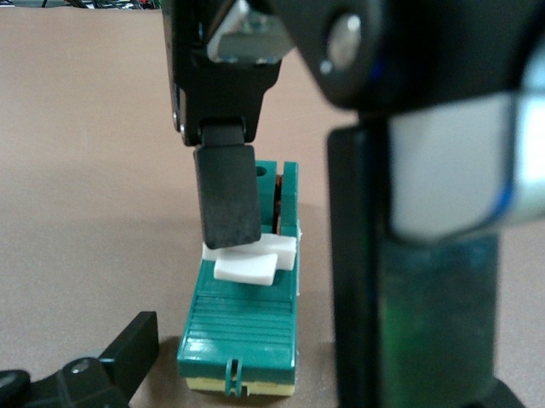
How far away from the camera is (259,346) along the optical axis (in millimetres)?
121

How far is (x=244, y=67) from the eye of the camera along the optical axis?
10.5cm

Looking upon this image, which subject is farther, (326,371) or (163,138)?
(163,138)

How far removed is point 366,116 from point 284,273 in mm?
105

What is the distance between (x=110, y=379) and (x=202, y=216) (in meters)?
0.06

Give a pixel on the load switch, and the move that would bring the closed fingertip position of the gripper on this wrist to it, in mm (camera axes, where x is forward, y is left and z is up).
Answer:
(243,326), offset (-38, 2, 16)

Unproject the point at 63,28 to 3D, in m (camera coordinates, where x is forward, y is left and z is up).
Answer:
(0.512, 0.331, 0.281)

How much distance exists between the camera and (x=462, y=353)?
0.06 m

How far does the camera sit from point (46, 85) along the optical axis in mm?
355

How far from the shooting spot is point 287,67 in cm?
40.8

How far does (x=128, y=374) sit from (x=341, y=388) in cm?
9.0

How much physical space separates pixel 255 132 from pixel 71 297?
5.05 inches

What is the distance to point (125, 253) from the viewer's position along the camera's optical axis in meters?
0.19

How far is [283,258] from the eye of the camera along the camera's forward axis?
132 mm

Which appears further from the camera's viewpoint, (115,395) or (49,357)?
(49,357)

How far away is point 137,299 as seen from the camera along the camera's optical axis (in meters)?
0.17

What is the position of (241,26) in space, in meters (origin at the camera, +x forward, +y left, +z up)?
(0.075, 0.008, 0.041)

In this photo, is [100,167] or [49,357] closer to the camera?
[49,357]
